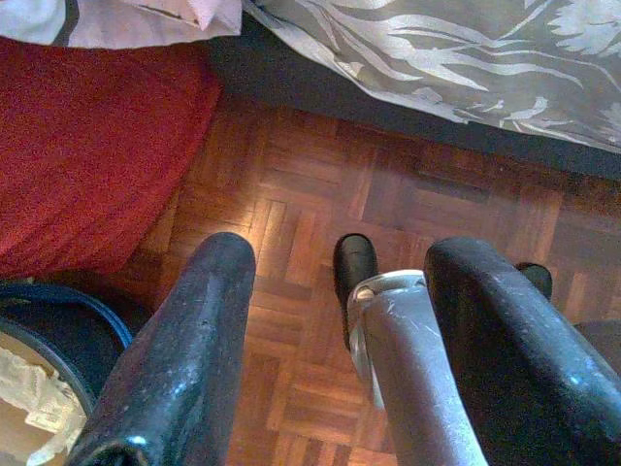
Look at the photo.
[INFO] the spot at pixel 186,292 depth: 70 mm
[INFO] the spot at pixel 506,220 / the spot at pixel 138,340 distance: 686 mm
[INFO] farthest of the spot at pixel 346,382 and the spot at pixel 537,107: the spot at pixel 346,382
